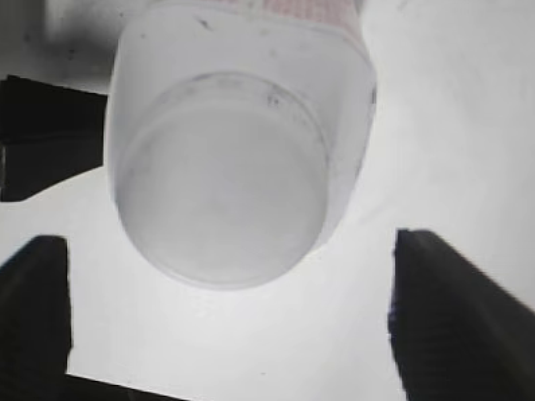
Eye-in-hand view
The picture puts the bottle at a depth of 13.4 cm.
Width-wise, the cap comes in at 3.7 cm.
